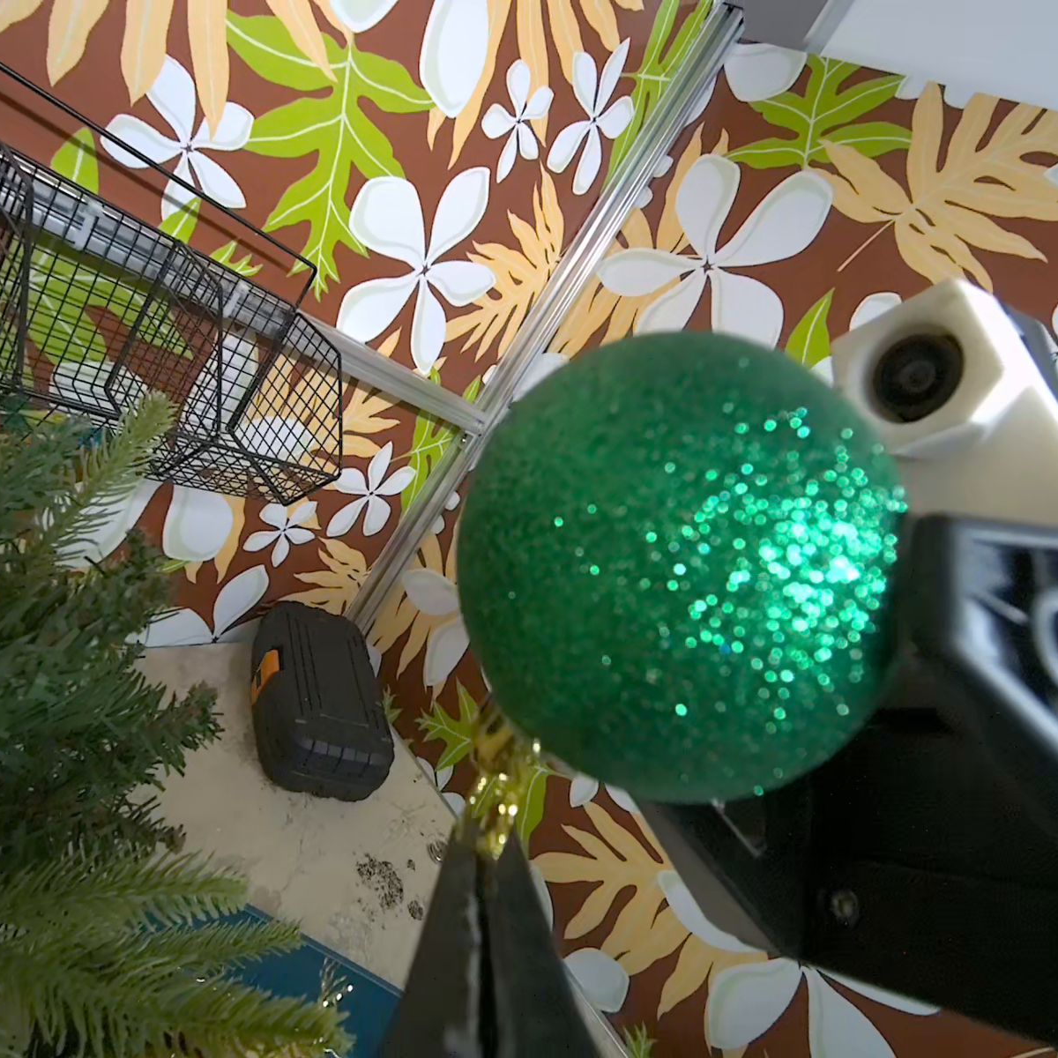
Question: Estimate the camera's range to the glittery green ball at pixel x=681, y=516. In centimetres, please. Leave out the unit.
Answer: 5.8

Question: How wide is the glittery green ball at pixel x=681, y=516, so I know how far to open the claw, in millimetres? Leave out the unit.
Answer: 45

